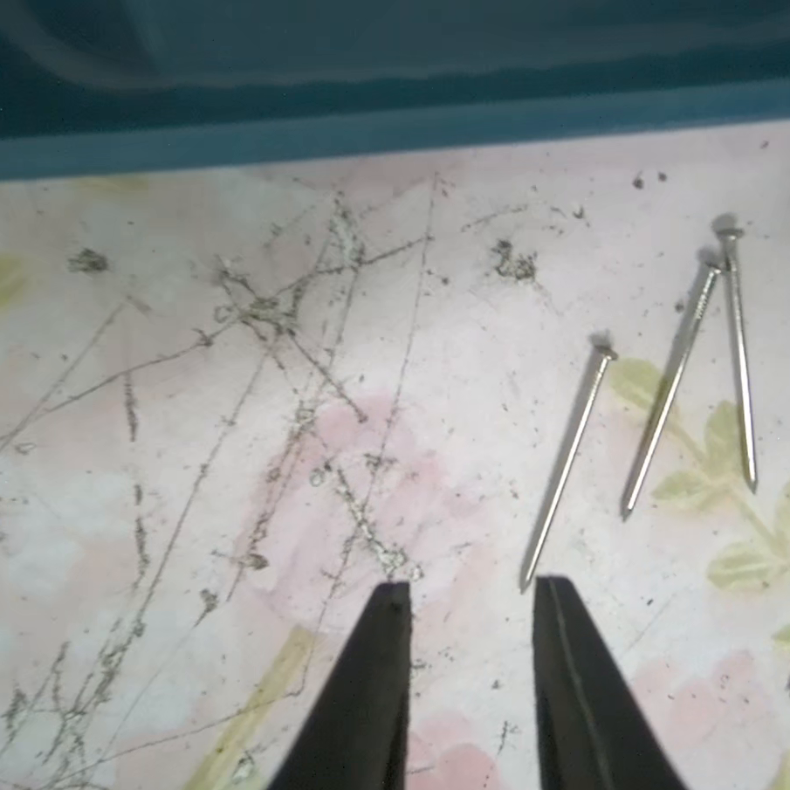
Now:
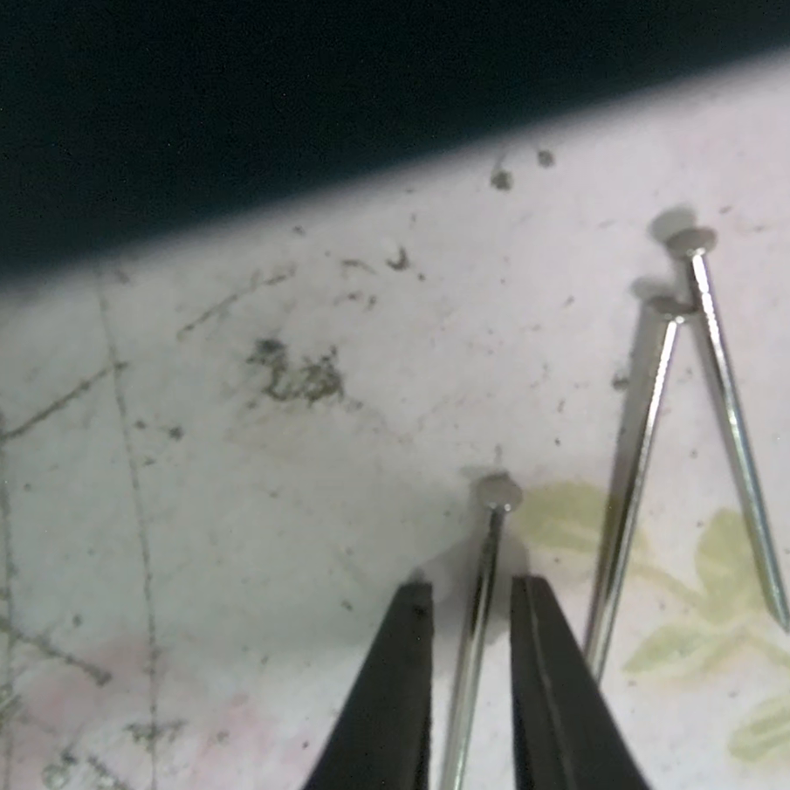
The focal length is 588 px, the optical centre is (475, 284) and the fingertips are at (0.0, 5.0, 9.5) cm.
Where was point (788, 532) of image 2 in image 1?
[762, 426]
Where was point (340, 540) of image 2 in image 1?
[511, 365]
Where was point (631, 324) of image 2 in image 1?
[692, 275]
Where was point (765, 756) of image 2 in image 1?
[729, 586]
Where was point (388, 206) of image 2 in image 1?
[579, 184]
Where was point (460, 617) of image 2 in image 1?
[566, 433]
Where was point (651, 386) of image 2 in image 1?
[696, 312]
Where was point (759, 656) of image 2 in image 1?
[735, 509]
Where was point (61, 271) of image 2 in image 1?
[416, 182]
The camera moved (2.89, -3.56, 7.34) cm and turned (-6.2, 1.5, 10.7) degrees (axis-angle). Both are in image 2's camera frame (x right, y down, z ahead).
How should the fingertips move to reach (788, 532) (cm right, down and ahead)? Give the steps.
Match in image 1: (762, 426)
Lens distortion: small
Without the rotation = (762, 426) rotated by (6.2, -1.5, -10.7) degrees = (754, 307)
Parallax in y = 307 − 532 = -225 px
Pixels from centre = 307 − 284 = 23 px
Depth = (focal length × move down − pixels from centre × move ahead) ÷ parallax = (588 × (-3.56) − 23 × 7.34) ÷ (-225) = (-2093.28 − 168.82) ÷ (-225) = -2262.1 ÷ (-225) = 10.1 cm
Right of the camera ≈ 5.4 cm
Down from the camera ≈ 4.0 cm
From the fingertips = (right, down, depth) − fingertips = (5.4, 4.0, 10.1) − (0.0, 5.0, 9.5) = (5.4, -1.0, 0.6) cm
Would the fingertips close on that exact spot? no
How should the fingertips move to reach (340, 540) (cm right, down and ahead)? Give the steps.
Match in image 1: (511, 365)
Lens distortion: small
Without the rotation = (511, 365) rotated by (6.2, -1.5, -10.7) degrees = (504, 295)
Parallax in y = 295 − 540 = -245 px
Pixels from centre = 295 − 284 = 11 px
Depth = (focal length × move down − pixels from centre × move ahead) ÷ parallax = (588 × (-3.56) − 11 × 7.34) ÷ (-245) = (-2093.28 − 80.74) ÷ (-245) = -2174.02 ÷ (-245) = 8.9 cm
Right of the camera ≈ -2.0 cm
Down from the camera ≈ 3.6 cm
From the fingertips = (right, down, depth) − fingertips = (-2.0, 3.6, 8.9) − (0.0, 5.0, 9.5) = (-2.0, -1.4, -0.6) cm
Would the fingertips close on that exact spot? maybe
